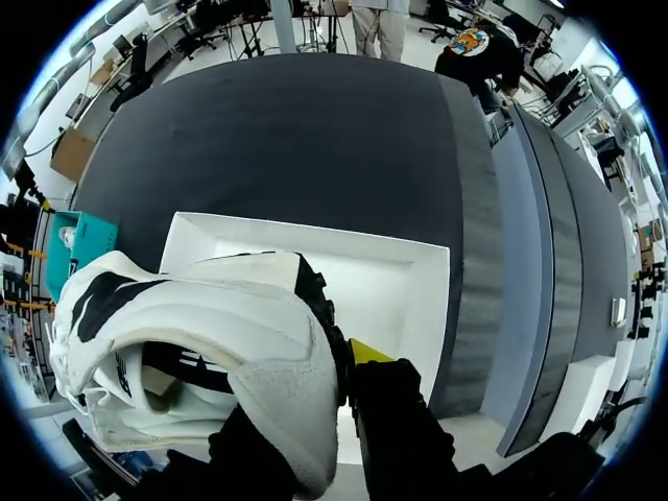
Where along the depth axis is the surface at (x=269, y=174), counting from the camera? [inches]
The camera is 16.4 inches from the surface at (x=269, y=174).
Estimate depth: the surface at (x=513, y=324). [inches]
Roughly 14.5 inches.
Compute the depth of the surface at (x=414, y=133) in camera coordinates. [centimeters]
43.5 centimeters from the camera.
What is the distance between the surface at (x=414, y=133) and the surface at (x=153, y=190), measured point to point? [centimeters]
Roughly 67.3 centimeters.
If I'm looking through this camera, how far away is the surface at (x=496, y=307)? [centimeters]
Somewhere near 36.9 centimeters.
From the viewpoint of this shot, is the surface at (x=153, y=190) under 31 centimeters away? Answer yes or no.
no
